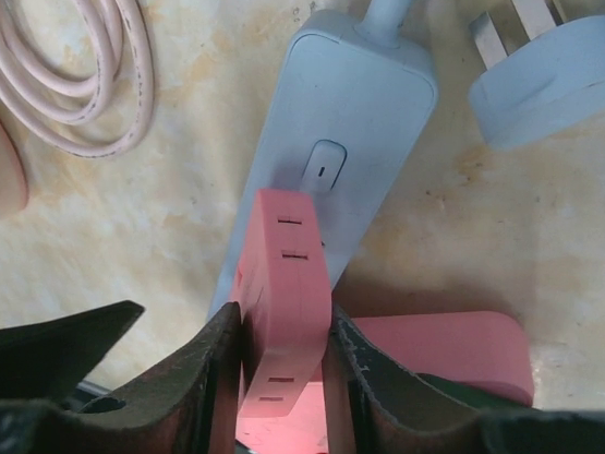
In a horizontally flipped print of this photo, which half, right or left, should you tell a friend to check for the loose blue-grey plug located at (553, 71)? -> left
Rotating the image by a half turn, which half holds the loose blue-grey plug located at (553, 71), left or right? -> left
